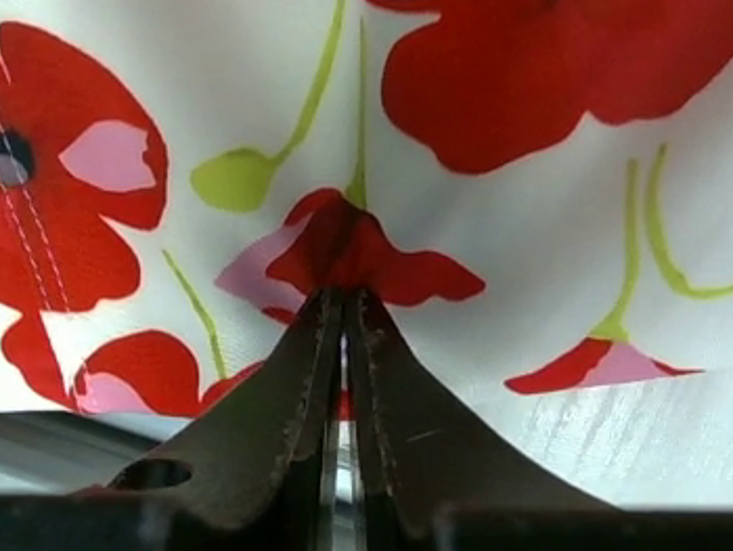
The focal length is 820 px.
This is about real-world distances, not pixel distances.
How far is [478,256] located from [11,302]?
0.107 m

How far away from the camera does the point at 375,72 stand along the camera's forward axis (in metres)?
0.153

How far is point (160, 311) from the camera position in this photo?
184 millimetres

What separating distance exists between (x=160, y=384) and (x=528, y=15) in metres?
0.111

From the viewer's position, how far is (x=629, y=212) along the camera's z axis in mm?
162

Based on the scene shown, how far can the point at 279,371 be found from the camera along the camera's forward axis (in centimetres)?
12.4

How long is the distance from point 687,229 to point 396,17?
6.9 cm

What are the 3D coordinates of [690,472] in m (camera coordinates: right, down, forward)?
(0.069, 0.042, 0.179)

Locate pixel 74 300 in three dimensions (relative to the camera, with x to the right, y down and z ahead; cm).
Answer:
(-6.8, 0.5, 18.5)

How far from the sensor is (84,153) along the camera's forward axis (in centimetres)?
16.6

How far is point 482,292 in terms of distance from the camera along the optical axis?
0.173 meters

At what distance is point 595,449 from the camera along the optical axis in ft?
0.602

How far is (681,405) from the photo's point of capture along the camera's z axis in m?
0.180

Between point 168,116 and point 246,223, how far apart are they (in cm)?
2.6

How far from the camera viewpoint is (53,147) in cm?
16.5

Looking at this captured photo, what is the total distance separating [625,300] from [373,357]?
0.069 m

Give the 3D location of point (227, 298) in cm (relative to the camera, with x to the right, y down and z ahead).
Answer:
(-3.2, 0.5, 18.0)
